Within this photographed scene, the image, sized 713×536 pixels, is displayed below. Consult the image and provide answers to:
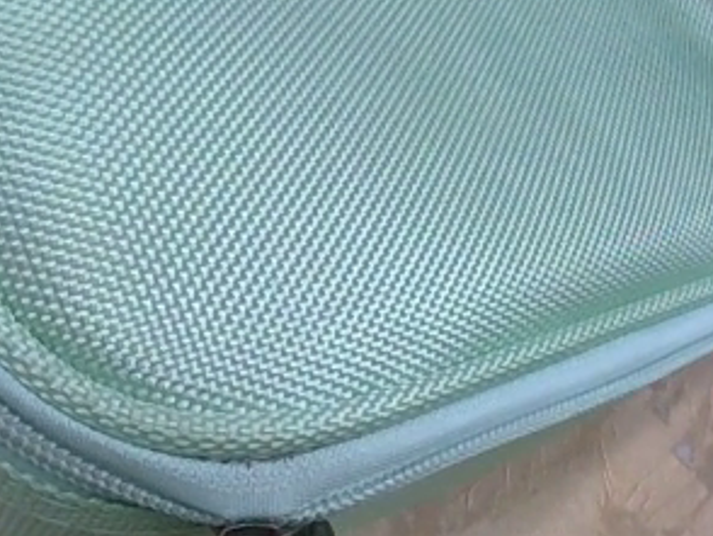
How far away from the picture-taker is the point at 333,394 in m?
0.116

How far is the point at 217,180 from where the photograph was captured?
0.125m

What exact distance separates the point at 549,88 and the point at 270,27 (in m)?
0.057

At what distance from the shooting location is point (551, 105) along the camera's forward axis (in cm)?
17.2

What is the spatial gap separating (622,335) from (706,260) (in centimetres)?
2.9

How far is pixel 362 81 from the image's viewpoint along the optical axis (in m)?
0.149

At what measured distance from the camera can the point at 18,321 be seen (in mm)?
106

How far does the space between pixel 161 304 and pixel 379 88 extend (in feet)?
0.185

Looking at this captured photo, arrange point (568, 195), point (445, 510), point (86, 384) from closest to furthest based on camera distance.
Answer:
point (86, 384) → point (568, 195) → point (445, 510)

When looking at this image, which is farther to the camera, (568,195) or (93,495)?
(568,195)

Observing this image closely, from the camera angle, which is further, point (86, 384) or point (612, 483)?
point (612, 483)

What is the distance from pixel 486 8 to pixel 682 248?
0.057 m

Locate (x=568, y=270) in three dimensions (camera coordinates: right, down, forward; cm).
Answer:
(3.2, 0.1, 14.7)

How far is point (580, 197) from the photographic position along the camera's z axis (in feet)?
0.521

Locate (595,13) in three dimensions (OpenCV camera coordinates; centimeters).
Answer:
(4.9, -5.2, 20.3)

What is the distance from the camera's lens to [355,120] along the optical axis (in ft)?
0.470

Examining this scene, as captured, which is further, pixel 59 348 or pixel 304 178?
pixel 304 178

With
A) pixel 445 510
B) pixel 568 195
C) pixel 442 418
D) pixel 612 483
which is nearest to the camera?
pixel 442 418

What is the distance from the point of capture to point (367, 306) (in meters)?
0.125

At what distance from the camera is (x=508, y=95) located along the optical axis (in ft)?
0.549

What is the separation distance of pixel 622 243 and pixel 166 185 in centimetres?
7.7

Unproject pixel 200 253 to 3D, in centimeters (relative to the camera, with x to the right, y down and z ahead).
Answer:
(-1.9, -0.2, 11.8)
